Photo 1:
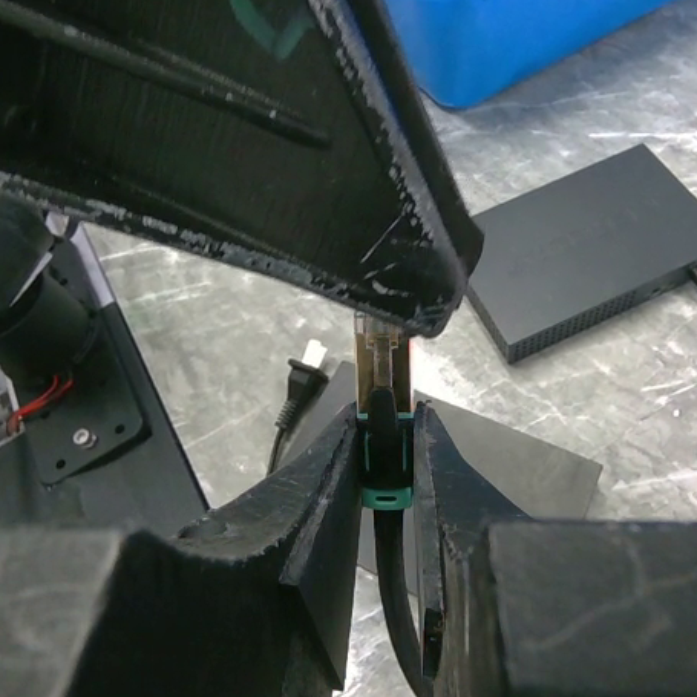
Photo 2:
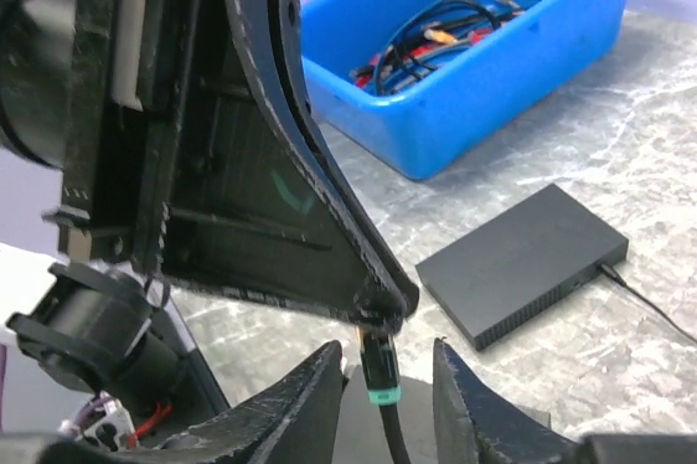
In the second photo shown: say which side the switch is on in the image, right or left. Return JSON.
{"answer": "right"}
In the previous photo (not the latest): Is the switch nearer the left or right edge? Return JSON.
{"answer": "right"}
